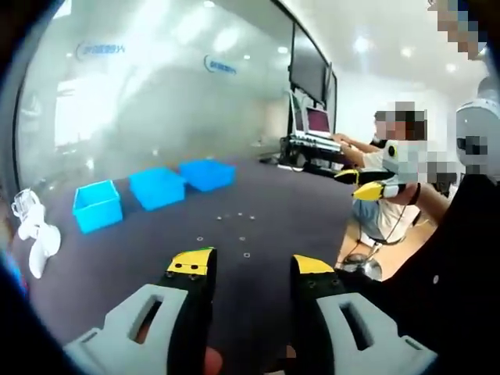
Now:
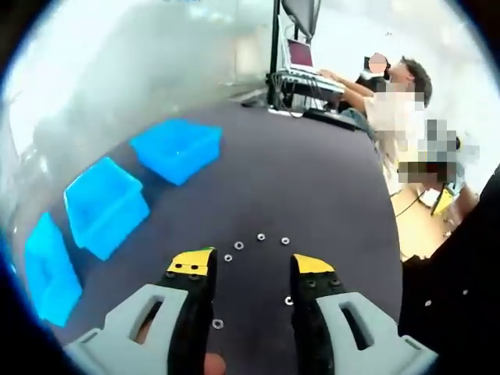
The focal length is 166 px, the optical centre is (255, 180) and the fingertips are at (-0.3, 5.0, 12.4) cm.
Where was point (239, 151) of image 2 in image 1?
[249, 185]
